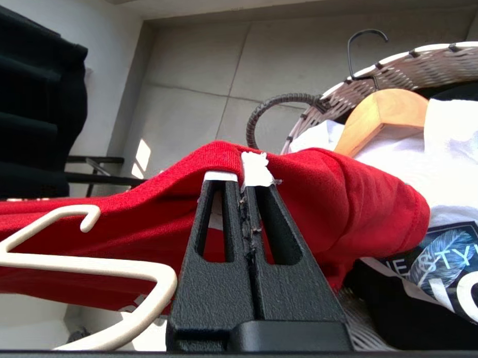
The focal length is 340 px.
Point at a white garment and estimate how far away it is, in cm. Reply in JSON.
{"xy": [466, 161], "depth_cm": 32.5}
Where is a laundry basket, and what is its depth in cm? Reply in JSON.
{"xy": [439, 64], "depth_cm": 38.4}
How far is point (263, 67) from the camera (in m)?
1.05
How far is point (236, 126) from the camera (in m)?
1.09
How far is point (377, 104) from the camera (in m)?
0.41
